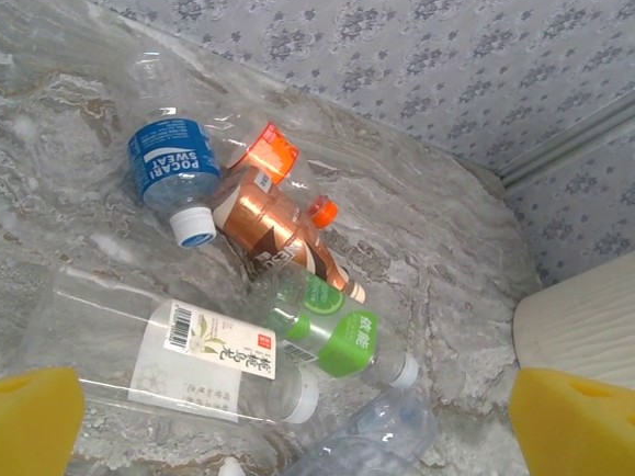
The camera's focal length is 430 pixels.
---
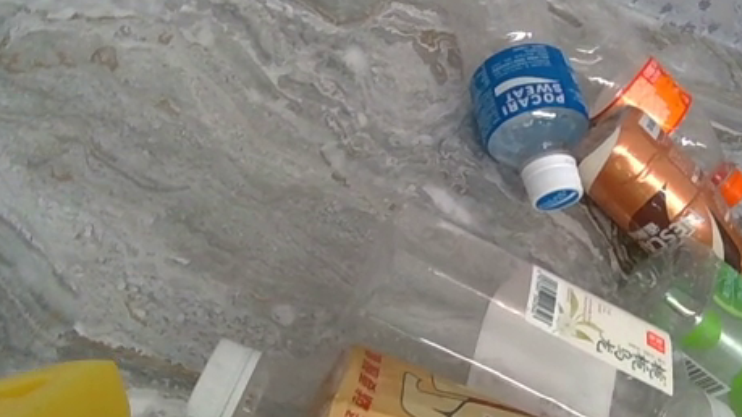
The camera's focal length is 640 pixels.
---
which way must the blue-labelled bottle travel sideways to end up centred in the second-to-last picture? Right
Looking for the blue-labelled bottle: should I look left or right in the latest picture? Right
